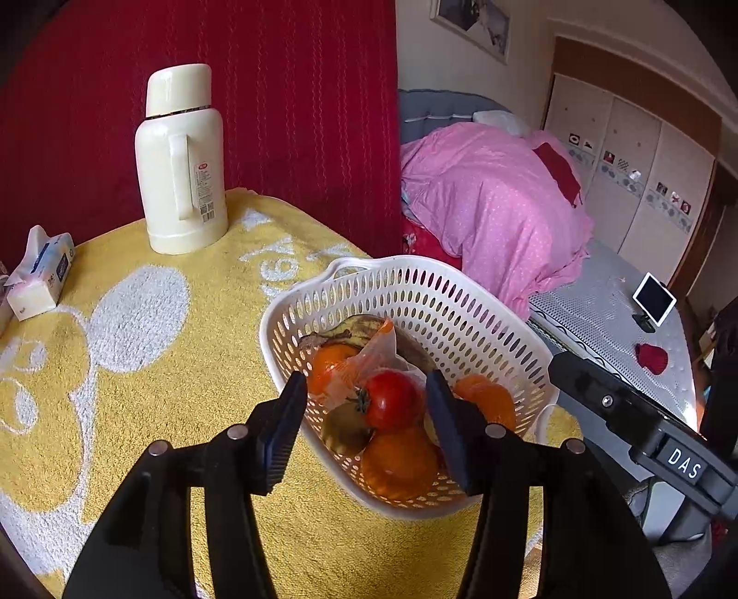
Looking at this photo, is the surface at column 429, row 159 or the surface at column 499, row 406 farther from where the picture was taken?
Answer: The surface at column 429, row 159 lies farther out.
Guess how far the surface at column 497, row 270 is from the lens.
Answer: 0.957 m or so.
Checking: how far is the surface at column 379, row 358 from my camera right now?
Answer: Roughly 0.160 m.
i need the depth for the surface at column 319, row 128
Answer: Close to 0.842 m.
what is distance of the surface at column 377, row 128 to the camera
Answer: 0.971 m.
